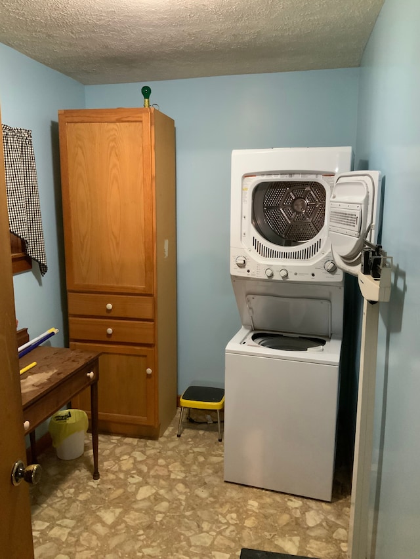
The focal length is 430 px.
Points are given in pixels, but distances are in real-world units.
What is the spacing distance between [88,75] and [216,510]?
8.93 ft

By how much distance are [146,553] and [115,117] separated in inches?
89.2

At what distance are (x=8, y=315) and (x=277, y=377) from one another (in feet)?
5.06

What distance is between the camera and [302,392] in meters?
2.20

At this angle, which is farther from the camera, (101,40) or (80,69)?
(80,69)

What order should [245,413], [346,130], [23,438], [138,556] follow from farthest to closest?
1. [346,130]
2. [245,413]
3. [138,556]
4. [23,438]

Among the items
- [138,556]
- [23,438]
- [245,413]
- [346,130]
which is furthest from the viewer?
[346,130]

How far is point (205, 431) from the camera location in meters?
2.96

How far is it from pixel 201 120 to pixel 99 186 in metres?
0.87

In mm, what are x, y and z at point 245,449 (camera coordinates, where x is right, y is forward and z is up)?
(193, 2346, -919)

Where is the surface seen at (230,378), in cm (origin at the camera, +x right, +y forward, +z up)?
(11, 231, -53)

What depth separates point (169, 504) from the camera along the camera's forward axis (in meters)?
2.24

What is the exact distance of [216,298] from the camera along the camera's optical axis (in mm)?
3119

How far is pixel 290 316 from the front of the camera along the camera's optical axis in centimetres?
251

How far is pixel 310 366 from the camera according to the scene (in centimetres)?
216

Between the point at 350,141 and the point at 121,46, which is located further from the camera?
the point at 350,141

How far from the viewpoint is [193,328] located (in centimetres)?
318

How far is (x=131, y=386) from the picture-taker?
279cm

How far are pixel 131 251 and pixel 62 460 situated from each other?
1.33m

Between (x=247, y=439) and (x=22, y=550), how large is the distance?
4.82ft

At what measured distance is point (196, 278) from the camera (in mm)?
3129

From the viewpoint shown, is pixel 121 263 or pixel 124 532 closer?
pixel 124 532

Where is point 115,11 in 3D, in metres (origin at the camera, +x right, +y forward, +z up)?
(-0.41, 1.90, 1.18)
